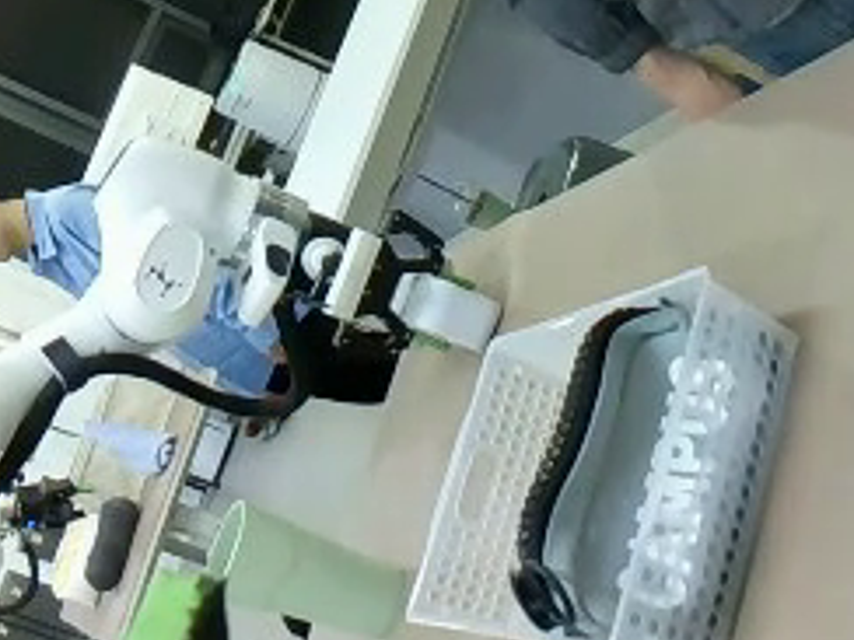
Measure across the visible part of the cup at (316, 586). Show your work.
Actual size ≈ 16.7 cm
Endpoints: (213, 541), (396, 621)
Size in pixels = √((396 − 213)² + (621 − 541)²) = 200 px
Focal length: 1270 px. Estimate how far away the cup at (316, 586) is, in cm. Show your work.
Distance = focal length × actual size ÷ size in pixels = 1270 × 16.7 ÷ 200 = 106.0 cm
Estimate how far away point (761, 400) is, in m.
0.675
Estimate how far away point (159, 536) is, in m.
2.122
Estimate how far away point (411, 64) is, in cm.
210.3
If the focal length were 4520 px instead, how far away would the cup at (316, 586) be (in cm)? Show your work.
Distance = focal length × actual size ÷ size in pixels = 4520 × 16.7 ÷ 200 = 377.4 cm
